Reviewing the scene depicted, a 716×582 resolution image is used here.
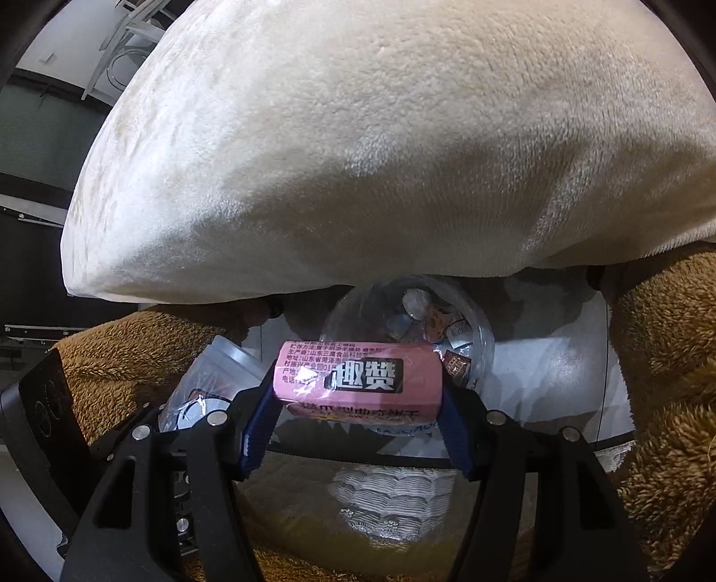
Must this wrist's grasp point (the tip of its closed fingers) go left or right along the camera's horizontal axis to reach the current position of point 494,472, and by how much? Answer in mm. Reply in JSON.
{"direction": "right", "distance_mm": 34}

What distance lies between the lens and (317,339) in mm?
607

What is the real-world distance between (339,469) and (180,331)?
0.336m

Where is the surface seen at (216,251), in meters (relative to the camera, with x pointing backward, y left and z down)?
(-0.145, 0.080, -0.027)

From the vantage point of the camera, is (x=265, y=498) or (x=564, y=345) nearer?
(x=265, y=498)

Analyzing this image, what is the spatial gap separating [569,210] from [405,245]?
0.083m

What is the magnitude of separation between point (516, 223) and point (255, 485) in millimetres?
461

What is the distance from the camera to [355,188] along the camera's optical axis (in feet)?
0.305

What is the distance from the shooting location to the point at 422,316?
0.475 m

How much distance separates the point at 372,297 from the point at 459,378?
0.202 meters

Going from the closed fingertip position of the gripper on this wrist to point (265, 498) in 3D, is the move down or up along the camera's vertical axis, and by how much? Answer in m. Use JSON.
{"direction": "down", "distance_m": 0.249}

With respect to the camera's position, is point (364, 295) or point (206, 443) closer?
point (206, 443)

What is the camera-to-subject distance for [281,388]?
0.097 metres

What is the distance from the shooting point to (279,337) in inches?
25.85

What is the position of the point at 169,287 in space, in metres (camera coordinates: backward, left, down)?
(-0.215, 0.172, -0.009)

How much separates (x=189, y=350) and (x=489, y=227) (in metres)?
0.369

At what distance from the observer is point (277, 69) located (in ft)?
0.243

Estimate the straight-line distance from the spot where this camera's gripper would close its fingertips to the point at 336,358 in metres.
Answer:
0.031

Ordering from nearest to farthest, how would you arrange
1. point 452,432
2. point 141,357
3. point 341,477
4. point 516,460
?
point 516,460 < point 452,432 < point 141,357 < point 341,477

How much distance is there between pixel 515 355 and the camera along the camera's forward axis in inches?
16.84

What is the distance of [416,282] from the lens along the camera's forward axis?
0.463m

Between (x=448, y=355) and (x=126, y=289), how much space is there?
0.484 metres

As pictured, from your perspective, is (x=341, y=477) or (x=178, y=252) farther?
(x=341, y=477)

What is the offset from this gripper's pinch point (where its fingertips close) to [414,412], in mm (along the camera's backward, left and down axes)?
(36, -21, 6)

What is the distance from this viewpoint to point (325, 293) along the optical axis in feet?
1.984

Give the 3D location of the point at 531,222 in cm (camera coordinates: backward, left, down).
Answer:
(-10.2, -8.0, -3.4)

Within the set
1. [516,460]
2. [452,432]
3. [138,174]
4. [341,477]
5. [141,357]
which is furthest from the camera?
[341,477]
